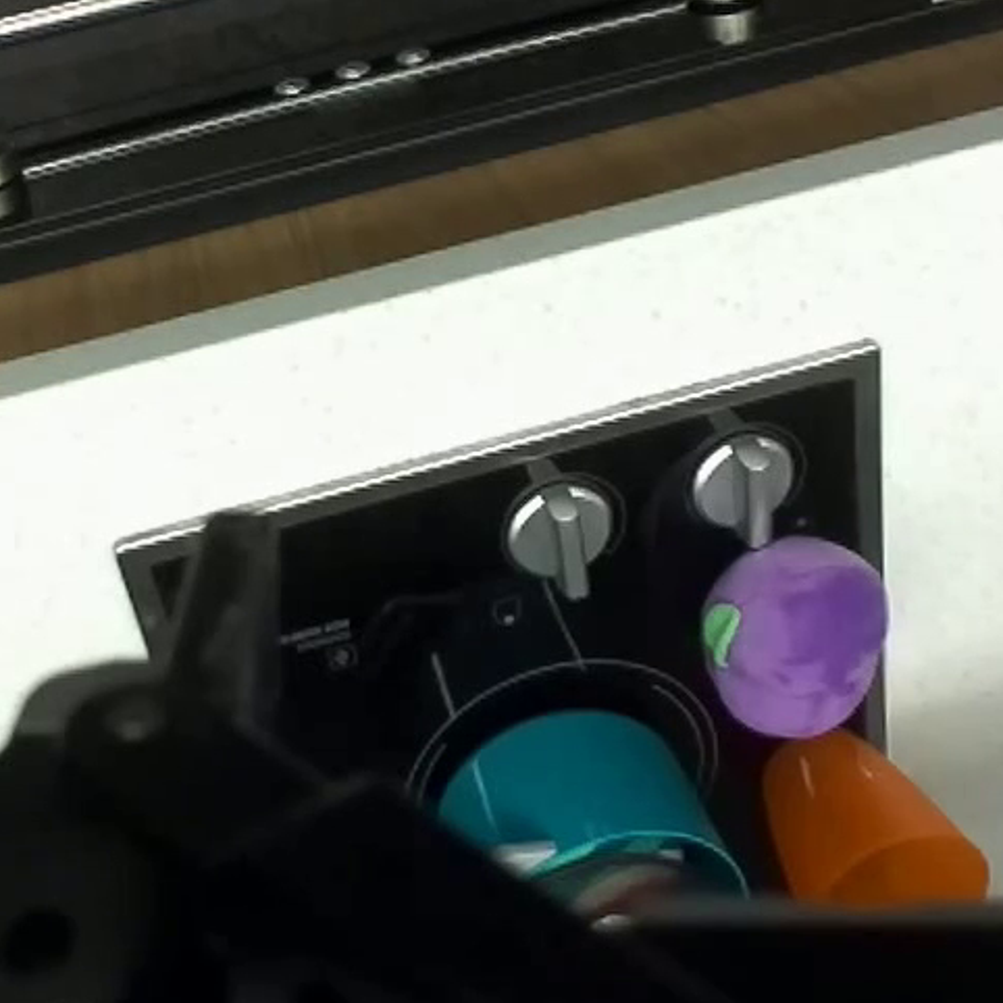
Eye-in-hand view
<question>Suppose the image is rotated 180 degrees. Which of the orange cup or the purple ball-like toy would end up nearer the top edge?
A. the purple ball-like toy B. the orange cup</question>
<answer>B</answer>
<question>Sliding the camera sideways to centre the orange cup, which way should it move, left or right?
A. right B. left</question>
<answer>A</answer>
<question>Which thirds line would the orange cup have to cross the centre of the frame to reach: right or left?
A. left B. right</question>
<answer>A</answer>
